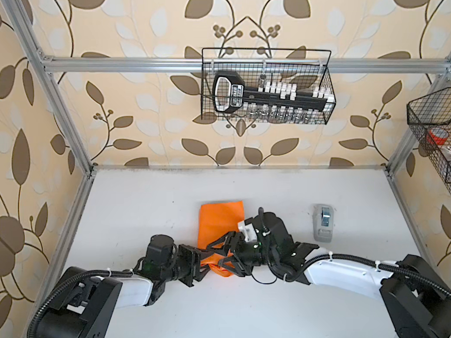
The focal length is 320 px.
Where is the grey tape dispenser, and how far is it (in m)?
(322, 214), 1.021 m
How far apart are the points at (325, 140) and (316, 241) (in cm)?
38.6
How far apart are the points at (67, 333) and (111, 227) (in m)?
0.631
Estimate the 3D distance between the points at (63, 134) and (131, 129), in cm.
23.3
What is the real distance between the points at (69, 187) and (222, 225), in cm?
53.7
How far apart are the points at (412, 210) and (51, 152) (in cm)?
126.7
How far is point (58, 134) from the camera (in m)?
1.088
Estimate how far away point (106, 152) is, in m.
1.212
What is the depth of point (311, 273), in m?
0.632
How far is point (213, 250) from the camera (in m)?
0.804
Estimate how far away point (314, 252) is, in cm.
65.8
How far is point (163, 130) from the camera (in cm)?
113.4
